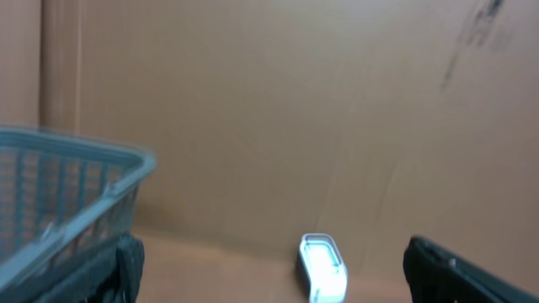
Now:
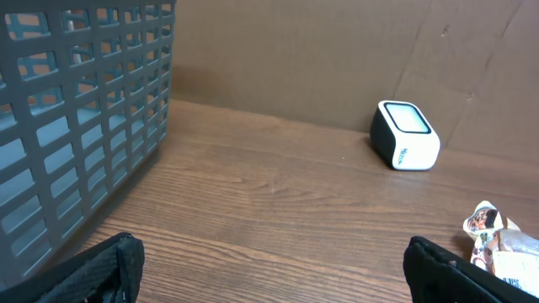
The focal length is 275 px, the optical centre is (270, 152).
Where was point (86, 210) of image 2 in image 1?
out of view
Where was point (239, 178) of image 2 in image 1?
out of view
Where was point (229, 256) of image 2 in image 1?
out of view
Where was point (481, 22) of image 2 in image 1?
[370, 186]
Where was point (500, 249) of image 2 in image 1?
out of view
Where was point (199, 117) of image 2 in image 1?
[150, 252]
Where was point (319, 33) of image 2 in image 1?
[255, 185]
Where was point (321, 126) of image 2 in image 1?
[257, 257]
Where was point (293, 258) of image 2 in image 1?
out of view
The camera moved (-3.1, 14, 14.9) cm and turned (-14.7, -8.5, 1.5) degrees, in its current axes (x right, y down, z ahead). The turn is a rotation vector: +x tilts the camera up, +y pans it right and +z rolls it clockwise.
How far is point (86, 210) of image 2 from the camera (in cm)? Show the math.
Match in image 1: out of view, so can't triangulate
Depth ≈ 25.3 cm
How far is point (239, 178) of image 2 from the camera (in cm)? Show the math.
Match in image 1: out of view, so can't triangulate
Depth ≈ 40.6 cm
